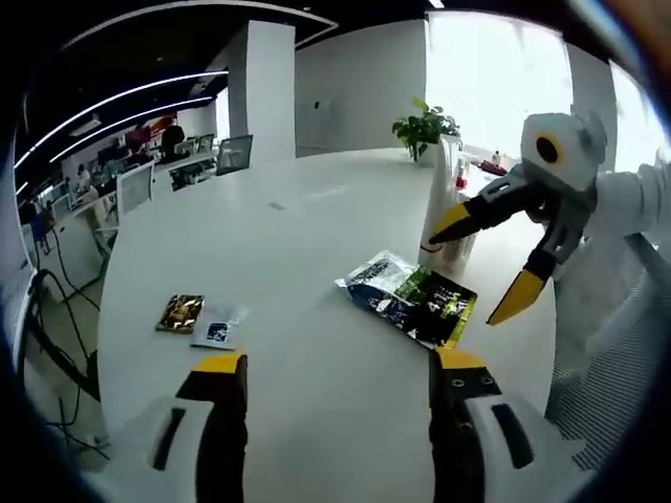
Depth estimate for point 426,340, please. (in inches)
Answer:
~7.9 in.
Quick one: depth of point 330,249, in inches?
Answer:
~13.7 in.
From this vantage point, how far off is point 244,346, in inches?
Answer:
~7.7 in.
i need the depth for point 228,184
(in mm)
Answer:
~713 mm.
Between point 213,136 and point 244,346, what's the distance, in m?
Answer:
~3.904 m.
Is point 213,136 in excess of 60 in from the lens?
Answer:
Yep.
